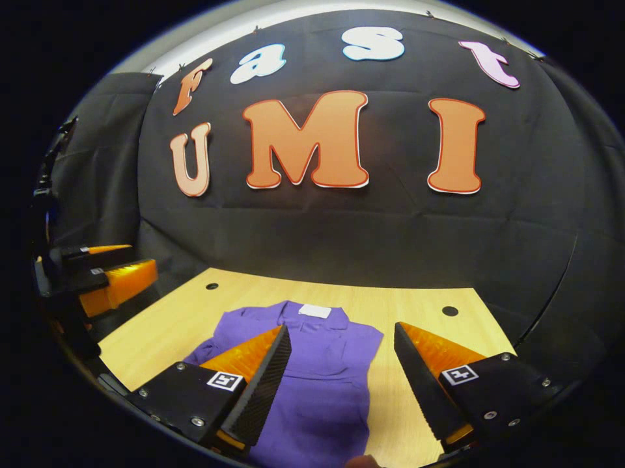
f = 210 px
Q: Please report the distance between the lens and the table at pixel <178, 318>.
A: 50.4 centimetres
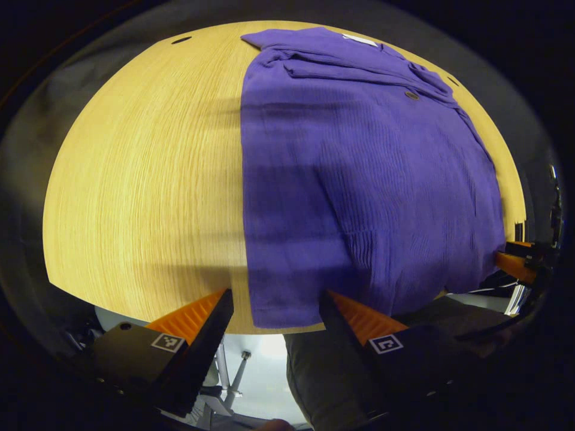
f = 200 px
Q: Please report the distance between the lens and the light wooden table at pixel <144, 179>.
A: 16.1 centimetres
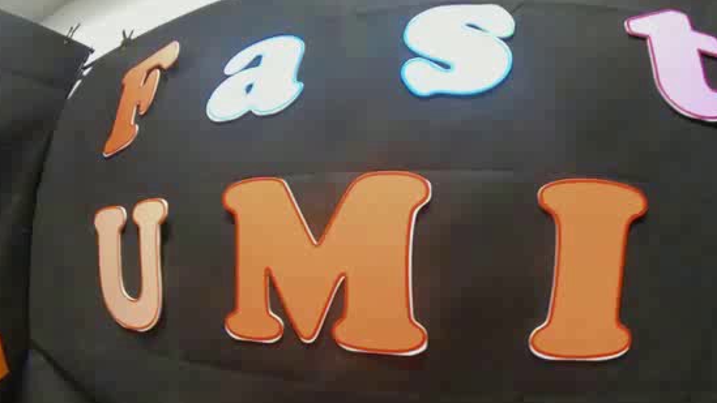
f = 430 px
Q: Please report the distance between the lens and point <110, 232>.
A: 84.6 centimetres
